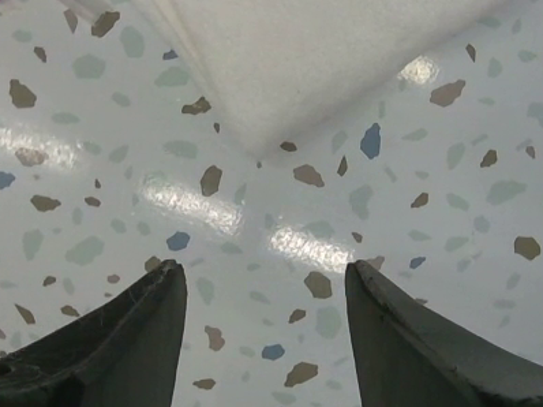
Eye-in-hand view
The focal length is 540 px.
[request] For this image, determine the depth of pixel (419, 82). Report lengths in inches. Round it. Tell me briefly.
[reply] It's about 13 inches away.
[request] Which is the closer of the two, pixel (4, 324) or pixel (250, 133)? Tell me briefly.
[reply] That would be pixel (250, 133).
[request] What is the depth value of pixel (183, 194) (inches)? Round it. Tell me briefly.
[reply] Somewhere near 14 inches.
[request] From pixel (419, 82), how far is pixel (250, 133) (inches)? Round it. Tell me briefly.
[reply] About 4 inches apart.
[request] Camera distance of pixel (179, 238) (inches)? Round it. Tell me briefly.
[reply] Approximately 14 inches.
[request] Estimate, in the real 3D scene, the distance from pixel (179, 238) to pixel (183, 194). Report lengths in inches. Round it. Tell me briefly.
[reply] Somewhere around 1 inch.
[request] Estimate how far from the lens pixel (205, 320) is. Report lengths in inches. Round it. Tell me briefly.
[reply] Pixel (205, 320) sits about 14 inches away.
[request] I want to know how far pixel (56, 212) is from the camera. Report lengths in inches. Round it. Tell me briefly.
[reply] 14 inches, roughly.
